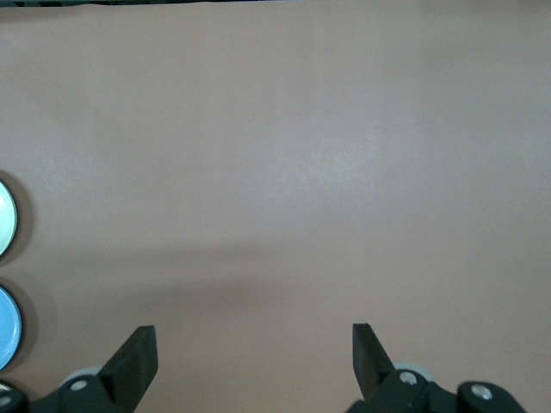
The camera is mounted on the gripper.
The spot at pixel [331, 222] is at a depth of 629 mm.
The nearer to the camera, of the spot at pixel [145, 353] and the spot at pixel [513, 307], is the spot at pixel [145, 353].
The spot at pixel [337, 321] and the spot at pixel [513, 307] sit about 339 mm from each other.
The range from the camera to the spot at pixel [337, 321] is 636 mm.
